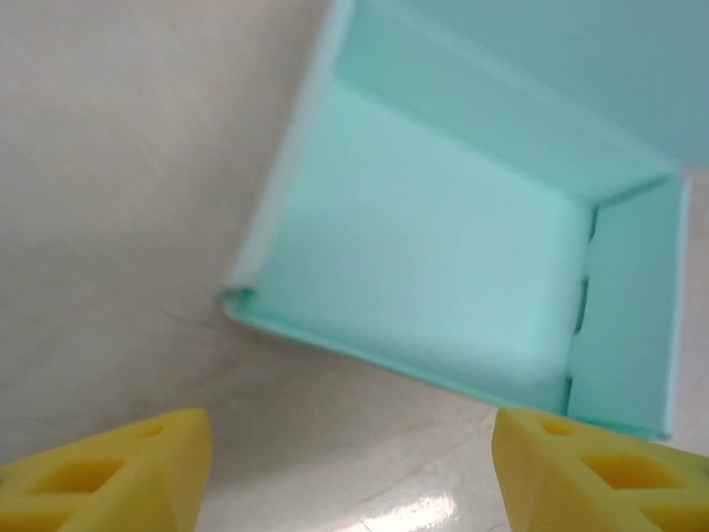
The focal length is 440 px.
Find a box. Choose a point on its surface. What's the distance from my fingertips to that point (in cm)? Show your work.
Where the fingertips would meet: at (351, 432), depth ≈ 9.3 cm
Box: at (469, 224), depth ≈ 18.1 cm
Ahead = object depth - fingertip depth = 18.1 - 9.3 = 8.8 cm
Right of the fingertips ≈ 4.9 cm
Down from the fingertips ≈ -5.3 cm
Straight-line distance = √(ahead² + right² + down²) = √(8.8² + 4.9² + (-5.3)²) = 11.4 cm
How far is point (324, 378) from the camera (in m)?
0.150
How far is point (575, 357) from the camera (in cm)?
18.3
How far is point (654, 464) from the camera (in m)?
0.067
